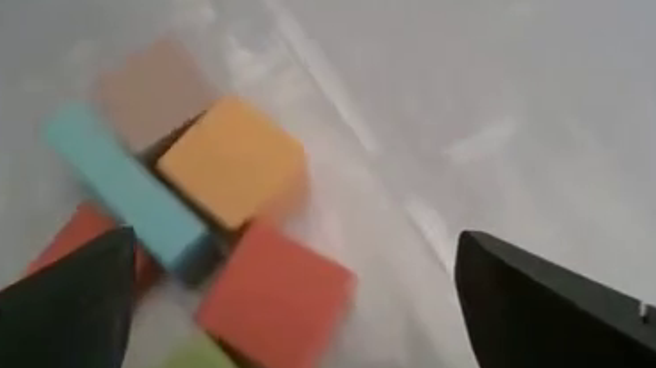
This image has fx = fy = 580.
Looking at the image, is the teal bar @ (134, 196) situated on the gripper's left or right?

Left

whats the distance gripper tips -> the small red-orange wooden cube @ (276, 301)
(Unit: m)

0.043 metres

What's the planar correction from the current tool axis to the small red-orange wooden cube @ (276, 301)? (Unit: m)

Left: 0.003 metres, down: 0.031 metres

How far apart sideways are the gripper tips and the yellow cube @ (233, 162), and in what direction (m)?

Left: 0.014 metres

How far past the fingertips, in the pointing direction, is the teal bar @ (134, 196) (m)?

0.050 metres

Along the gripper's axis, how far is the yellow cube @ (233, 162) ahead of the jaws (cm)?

5.1 centimetres

